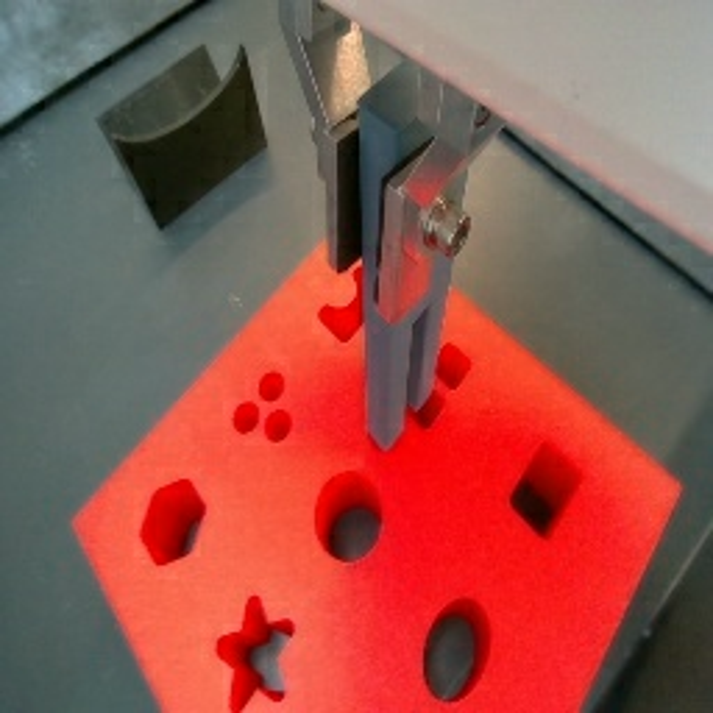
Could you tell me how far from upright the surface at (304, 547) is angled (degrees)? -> 89
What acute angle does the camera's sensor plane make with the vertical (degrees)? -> 59
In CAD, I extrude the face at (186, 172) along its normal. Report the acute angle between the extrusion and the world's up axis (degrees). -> 90
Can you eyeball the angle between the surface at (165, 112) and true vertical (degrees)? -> 39
